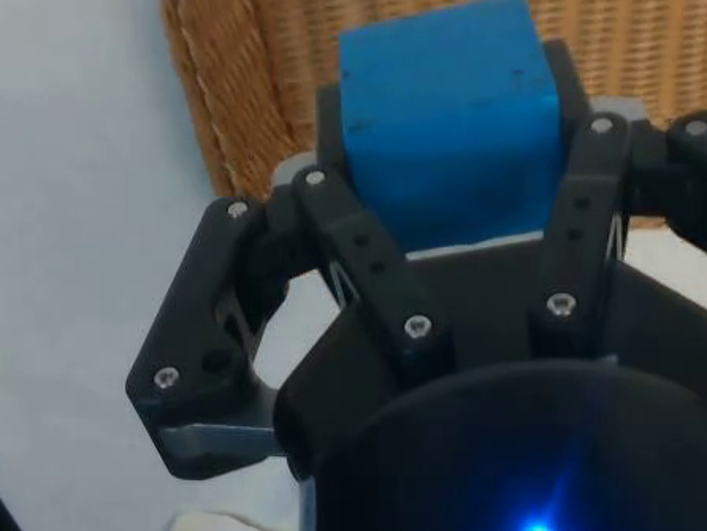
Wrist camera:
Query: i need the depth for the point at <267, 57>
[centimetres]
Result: Approximately 47.2 centimetres.
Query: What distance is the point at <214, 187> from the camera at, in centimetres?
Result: Approximately 47.0 centimetres.
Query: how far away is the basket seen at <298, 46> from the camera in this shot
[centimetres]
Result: Approximately 46.8 centimetres.
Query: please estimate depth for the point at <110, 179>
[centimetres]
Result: Approximately 54.5 centimetres.
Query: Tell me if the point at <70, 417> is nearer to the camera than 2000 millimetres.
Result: Yes.
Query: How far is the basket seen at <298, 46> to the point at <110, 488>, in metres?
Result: Approximately 0.435 metres.
